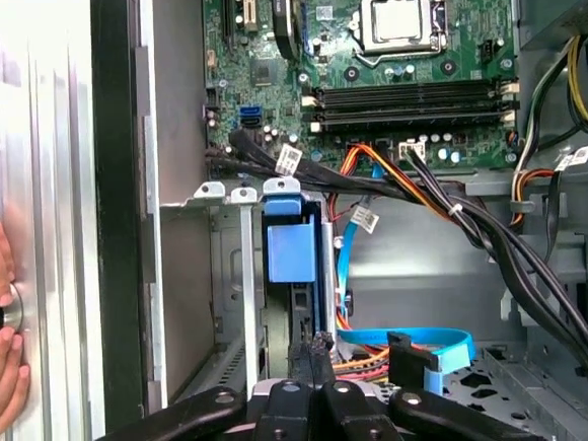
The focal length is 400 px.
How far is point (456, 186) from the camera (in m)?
0.319
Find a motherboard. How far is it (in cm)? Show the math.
Position in the image: (335, 51)
Opposite edges: (205, 62), (514, 62)
Size in pixels = 514 - 205 = 309 px
Real size ≈ 24.4 cm
Depth = focal length * real size / size in pixels = 400 * 24.4 / 309 = 31.6 cm
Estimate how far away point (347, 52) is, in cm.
32.3
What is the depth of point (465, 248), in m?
0.329
